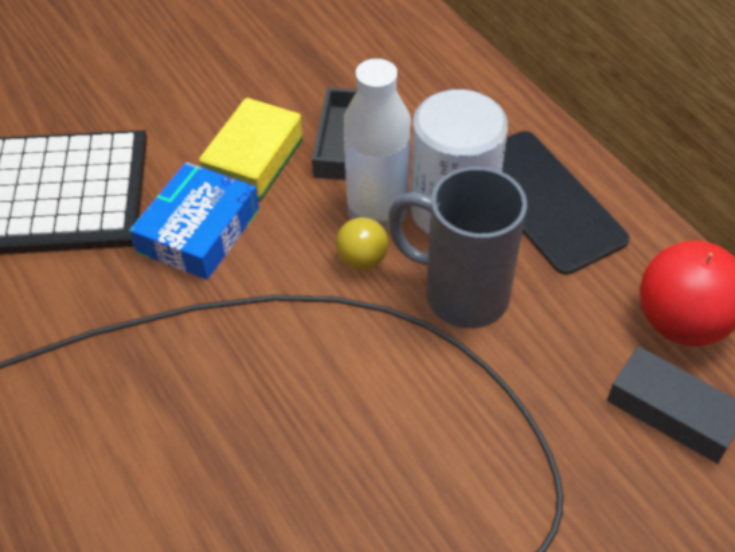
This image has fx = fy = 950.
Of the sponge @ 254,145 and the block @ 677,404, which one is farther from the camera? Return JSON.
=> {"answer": "sponge"}
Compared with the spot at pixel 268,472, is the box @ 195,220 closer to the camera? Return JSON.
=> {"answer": false}
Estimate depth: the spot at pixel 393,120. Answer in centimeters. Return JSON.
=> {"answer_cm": 72.4}
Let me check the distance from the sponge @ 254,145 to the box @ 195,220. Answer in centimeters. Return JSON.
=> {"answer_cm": 9.4}
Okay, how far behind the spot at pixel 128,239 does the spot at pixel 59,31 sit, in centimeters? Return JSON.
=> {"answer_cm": 18.6}
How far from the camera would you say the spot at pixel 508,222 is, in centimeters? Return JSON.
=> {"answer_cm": 72.5}
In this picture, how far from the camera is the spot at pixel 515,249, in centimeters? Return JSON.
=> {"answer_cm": 69.4}
